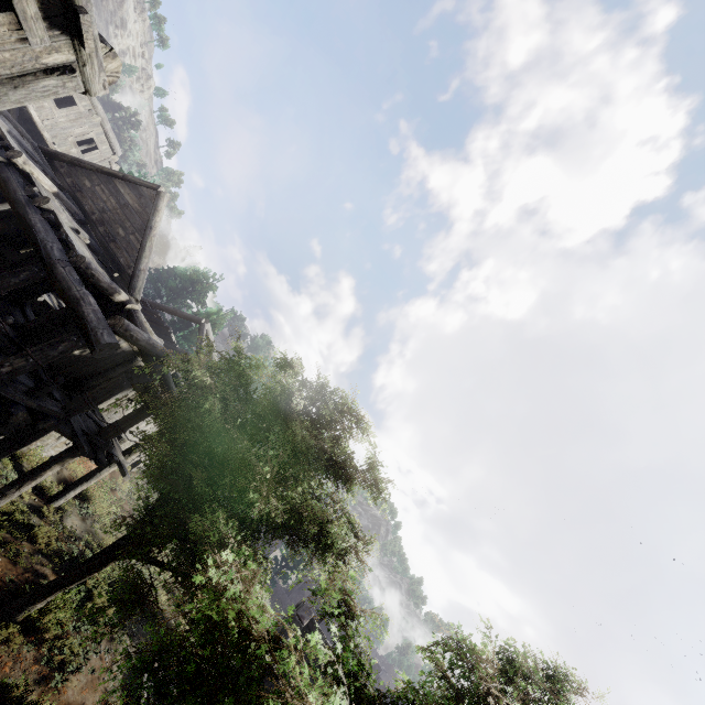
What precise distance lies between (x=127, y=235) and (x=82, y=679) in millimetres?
12940

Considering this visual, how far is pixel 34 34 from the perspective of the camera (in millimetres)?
4348

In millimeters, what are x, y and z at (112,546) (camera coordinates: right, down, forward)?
(-6250, 5072, 9195)

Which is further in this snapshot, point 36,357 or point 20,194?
point 20,194

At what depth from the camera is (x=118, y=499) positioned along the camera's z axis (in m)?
16.2

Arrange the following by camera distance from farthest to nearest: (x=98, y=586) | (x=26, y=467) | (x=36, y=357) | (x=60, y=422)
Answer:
(x=26, y=467) > (x=98, y=586) > (x=60, y=422) > (x=36, y=357)

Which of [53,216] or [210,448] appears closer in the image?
[210,448]

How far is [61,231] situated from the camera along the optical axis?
31.6 ft

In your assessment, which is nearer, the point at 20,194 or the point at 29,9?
the point at 29,9

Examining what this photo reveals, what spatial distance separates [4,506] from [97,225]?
370 inches

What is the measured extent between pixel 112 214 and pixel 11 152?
3095 mm

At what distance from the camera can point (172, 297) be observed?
3809cm

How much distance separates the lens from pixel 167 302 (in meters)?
37.9

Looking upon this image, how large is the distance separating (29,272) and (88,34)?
654 centimetres

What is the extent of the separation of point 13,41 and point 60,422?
8.25 metres

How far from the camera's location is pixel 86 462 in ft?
50.9

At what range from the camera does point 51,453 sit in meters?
13.5

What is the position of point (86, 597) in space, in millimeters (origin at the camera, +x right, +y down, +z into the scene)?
(-7730, 7122, 10242)

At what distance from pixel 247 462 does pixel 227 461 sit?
497 millimetres

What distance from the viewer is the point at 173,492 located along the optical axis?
743 centimetres

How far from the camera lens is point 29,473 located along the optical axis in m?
10.4

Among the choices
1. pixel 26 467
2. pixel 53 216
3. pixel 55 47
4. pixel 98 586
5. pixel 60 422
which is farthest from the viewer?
pixel 26 467

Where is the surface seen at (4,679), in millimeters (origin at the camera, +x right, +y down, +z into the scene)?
(-6763, 6356, 6859)
